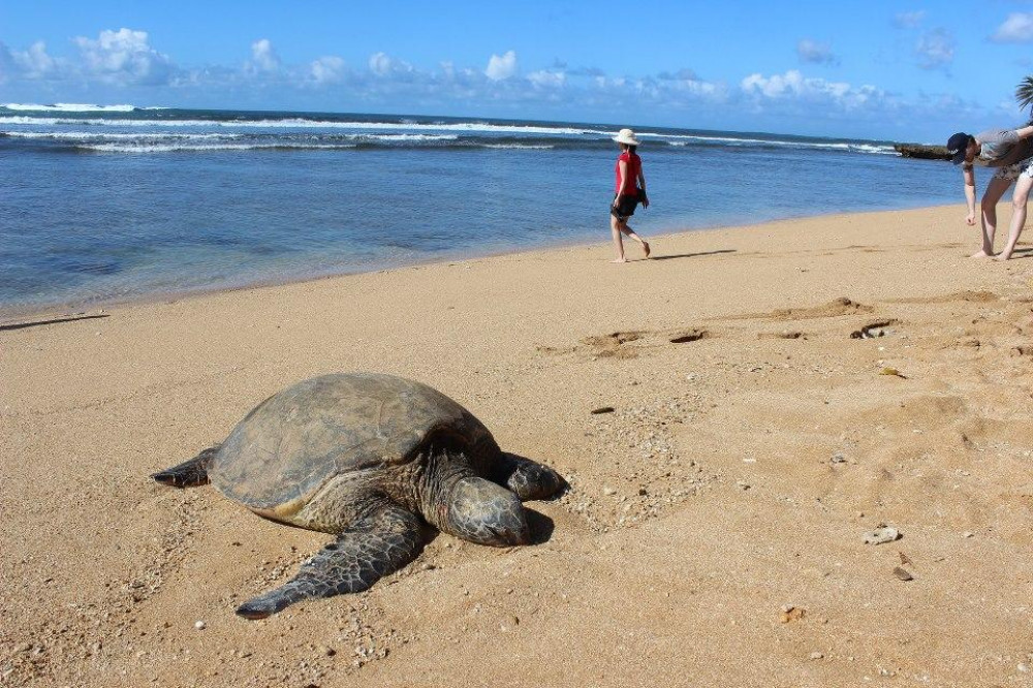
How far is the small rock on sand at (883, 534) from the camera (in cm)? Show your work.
Edges: (864, 540), (902, 533)
Real size ≈ 17.0 cm
Size in the image = √((902 − 864)² + (540 − 533)²) = 39 px
Focal length ≈ 770 px
Depth = focal length × real size / size in the image = 770 × 17.0 / 39 = 335.6 cm
